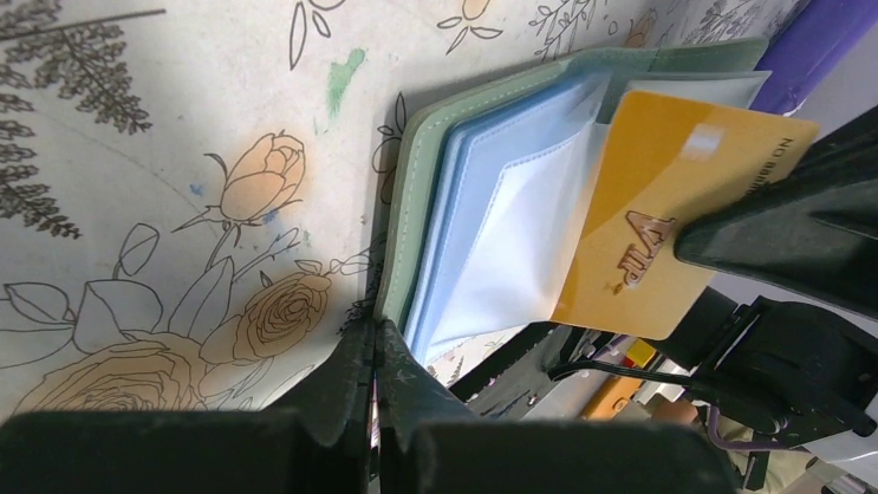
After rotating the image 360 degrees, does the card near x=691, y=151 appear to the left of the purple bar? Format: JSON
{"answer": "yes"}
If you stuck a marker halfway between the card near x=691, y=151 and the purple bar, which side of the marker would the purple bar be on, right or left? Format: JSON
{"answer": "right"}
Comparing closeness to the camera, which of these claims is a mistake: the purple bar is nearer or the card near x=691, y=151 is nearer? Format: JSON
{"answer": "the purple bar is nearer"}
